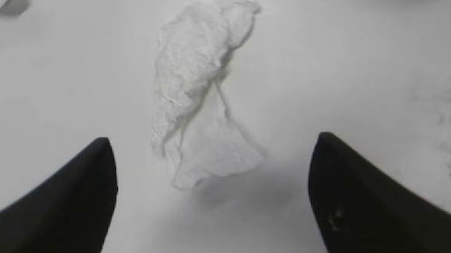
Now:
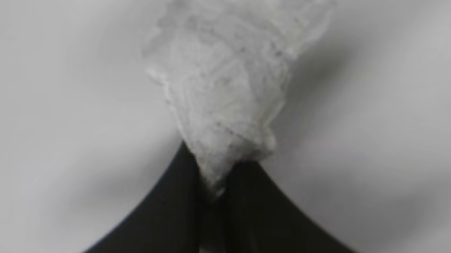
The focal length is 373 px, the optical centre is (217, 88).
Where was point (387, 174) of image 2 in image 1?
[291, 74]
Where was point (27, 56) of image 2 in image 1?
[80, 19]
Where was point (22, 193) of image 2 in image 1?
[68, 114]
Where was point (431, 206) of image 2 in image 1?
[324, 95]
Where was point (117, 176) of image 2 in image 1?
[128, 94]
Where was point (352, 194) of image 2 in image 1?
[273, 91]
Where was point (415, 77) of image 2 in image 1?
[292, 8]
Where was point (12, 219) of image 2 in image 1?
[60, 136]
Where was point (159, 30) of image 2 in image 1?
out of view
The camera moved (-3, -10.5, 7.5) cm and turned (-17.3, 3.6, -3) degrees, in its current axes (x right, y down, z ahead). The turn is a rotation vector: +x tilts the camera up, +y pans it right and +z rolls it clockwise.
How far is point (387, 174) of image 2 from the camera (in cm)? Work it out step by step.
Match in image 1: (291, 74)
Lens distortion: small
Without the rotation = (291, 74) rotated by (17.3, -3.6, 3) degrees = (274, -39)
Parallax in y = -39 - 174 = -213 px
Pixels from centre = -39 - 88 = -127 px
Depth = (focal length * move down - pixels from centre * move ahead) / parallax = (373 * (-10.5) - (-127) * 7.5) / (-213) = (-3916.5 - (-952.5)) / (-213) = -2964 / (-213) = 13.9 cm
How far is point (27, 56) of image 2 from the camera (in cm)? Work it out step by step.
Match in image 1: (80, 19)
Lens distortion: small
Without the rotation = (80, 19) rotated by (17.3, -3.6, 3) degrees = (42, -122)
Parallax in y = -122 - 56 = -178 px
Pixels from centre = -122 - 88 = -210 px
Depth = (focal length * move down - pixels from centre * move ahead) / parallax = (373 * (-10.5) - (-210) * 7.5) / (-178) = (-3916.5 - (-1575)) / (-178) = -2341.5 / (-178) = 13.2 cm
